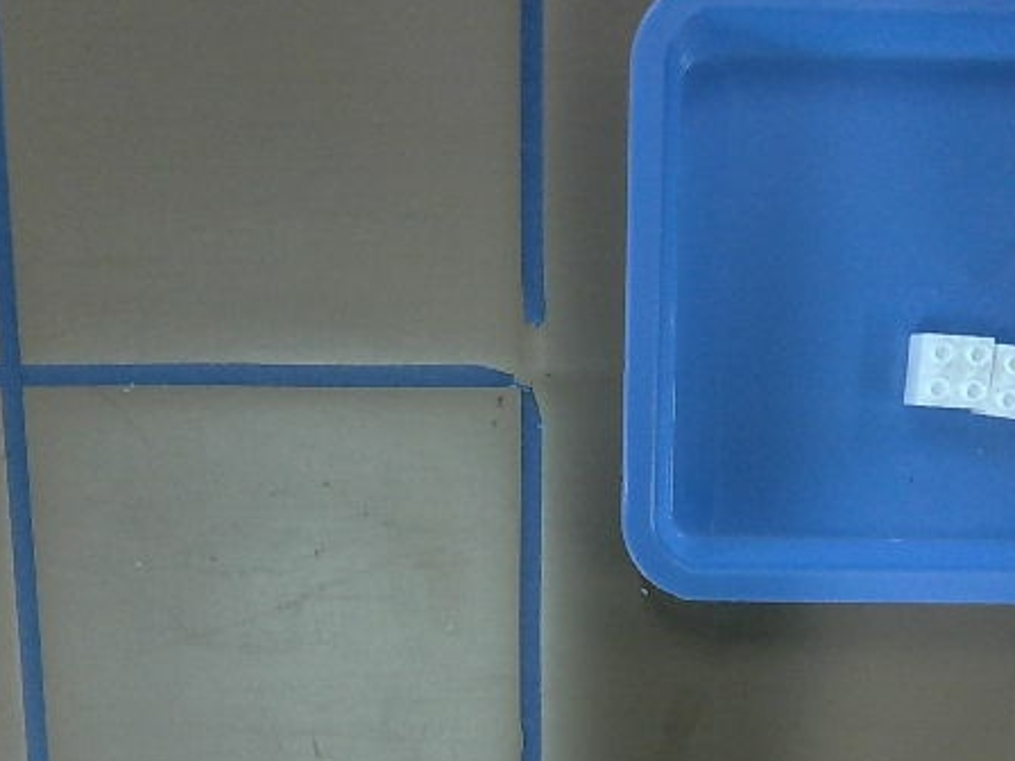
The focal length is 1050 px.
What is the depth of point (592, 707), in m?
0.515
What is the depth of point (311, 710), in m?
0.516
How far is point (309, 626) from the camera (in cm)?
51.0
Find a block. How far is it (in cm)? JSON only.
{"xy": [948, 365], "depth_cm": 46.8}
